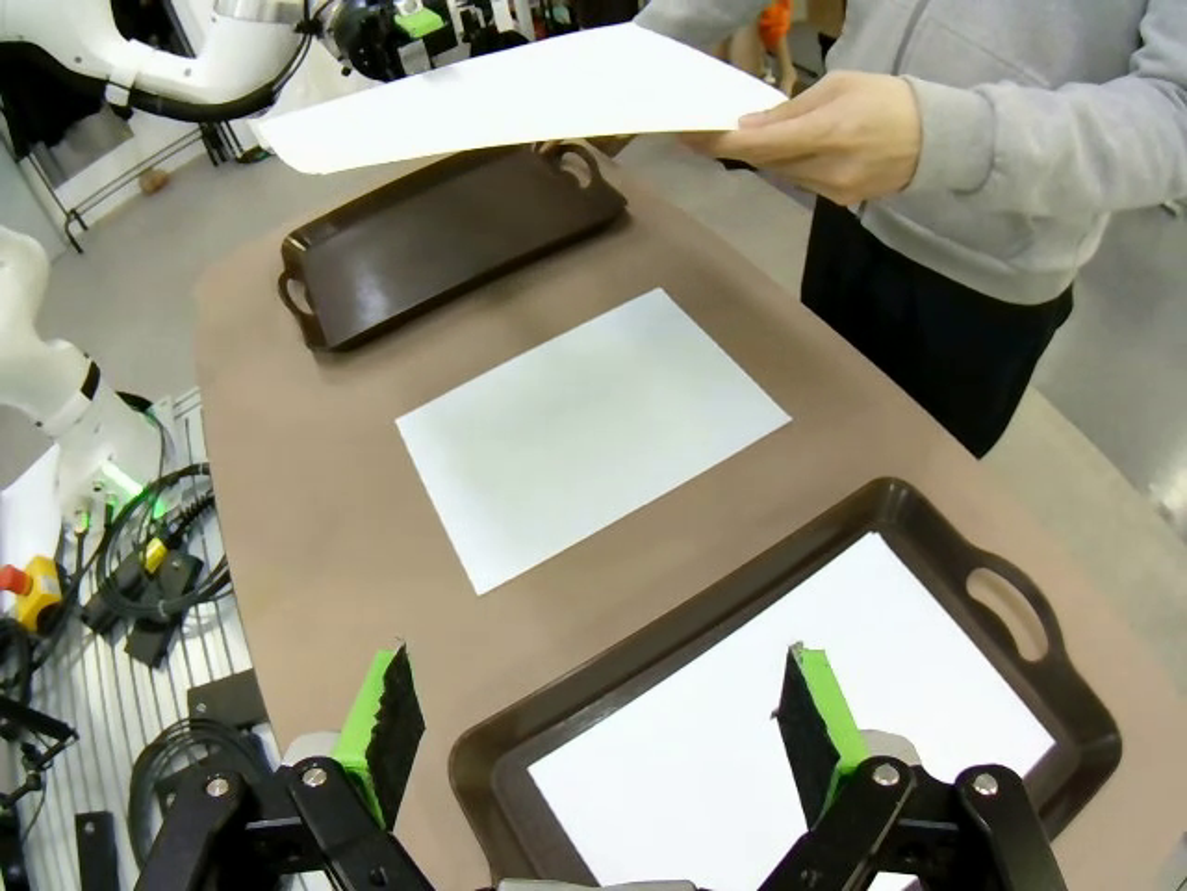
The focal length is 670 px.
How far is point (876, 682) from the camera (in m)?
0.41
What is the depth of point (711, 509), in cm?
51.3
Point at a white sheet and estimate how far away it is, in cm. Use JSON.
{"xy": [661, 793], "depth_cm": 39.3}
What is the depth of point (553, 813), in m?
0.39
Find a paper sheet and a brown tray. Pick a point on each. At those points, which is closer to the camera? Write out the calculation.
Paper sheet: at (607, 416), depth ≈ 57.9 cm
Brown tray: at (525, 843), depth ≈ 38.4 cm
Depths: 38.4 < 57.9
Closer to the camera: brown tray
